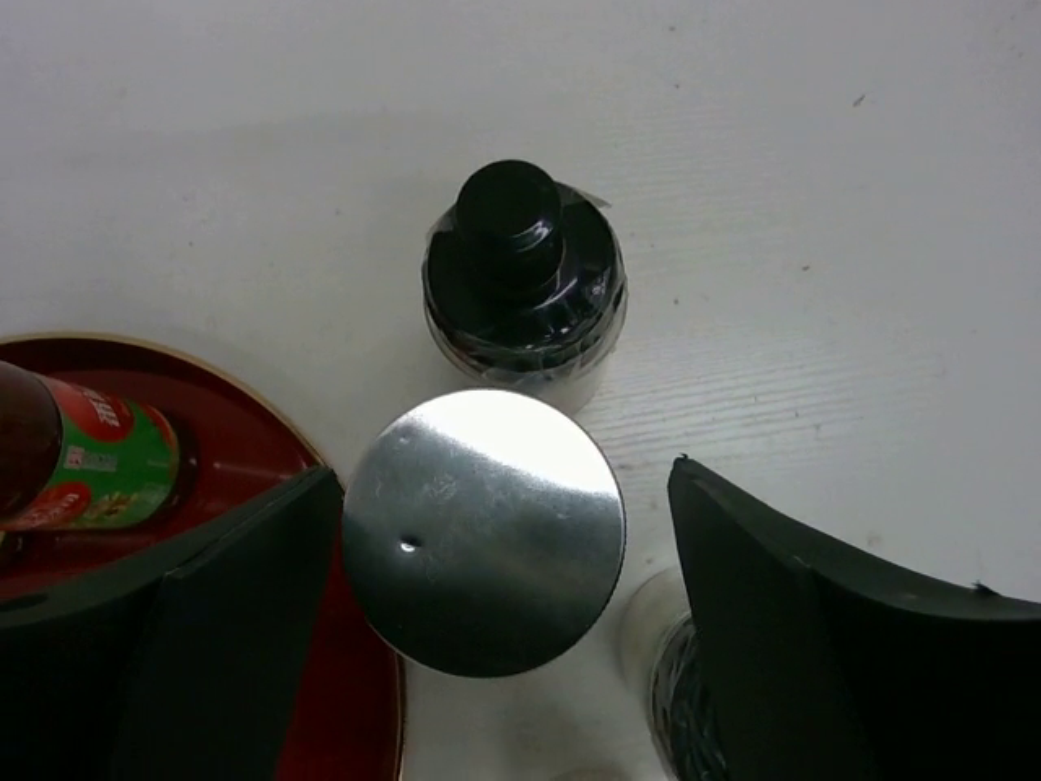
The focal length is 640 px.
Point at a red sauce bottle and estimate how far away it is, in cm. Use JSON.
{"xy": [91, 459], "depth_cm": 21.1}
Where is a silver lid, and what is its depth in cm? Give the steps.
Position in the image: (485, 516)
Endpoints: (483, 389), (483, 676)
Apparent size = 676 − 389 = 287 px
Real size ≈ 5.6 cm
Distance = focal length × real size ÷ apparent size = 640 × 5.6 ÷ 287 = 12.5 cm
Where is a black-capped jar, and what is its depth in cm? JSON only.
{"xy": [526, 296], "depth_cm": 16.9}
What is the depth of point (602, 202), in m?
0.300
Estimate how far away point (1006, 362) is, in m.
0.279
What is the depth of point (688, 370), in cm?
28.3
